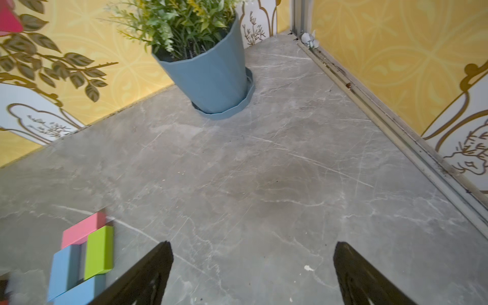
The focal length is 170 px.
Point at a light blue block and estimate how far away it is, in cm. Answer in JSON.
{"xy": [65, 268], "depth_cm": 25.1}
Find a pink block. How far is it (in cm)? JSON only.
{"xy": [75, 235], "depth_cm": 26.9}
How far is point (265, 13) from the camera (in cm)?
40.9
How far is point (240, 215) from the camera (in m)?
0.245
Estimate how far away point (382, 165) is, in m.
0.238
